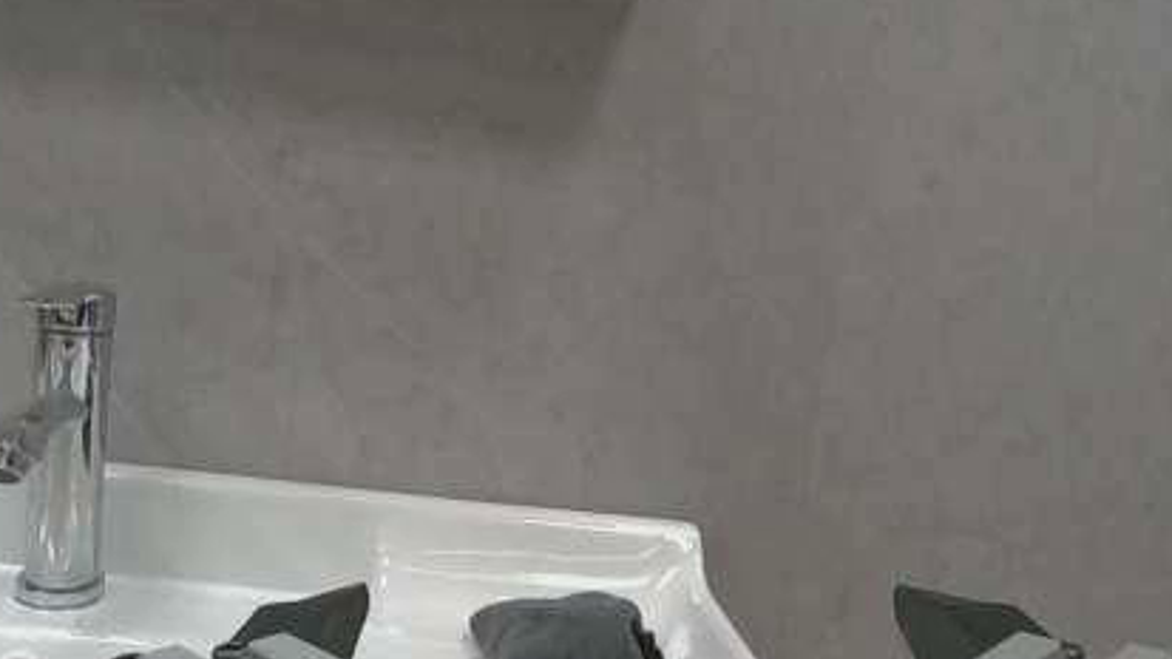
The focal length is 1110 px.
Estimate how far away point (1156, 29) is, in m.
0.790
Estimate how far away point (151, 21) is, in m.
0.704
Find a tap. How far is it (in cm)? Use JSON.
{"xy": [46, 444], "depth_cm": 58.5}
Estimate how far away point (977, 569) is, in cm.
82.0
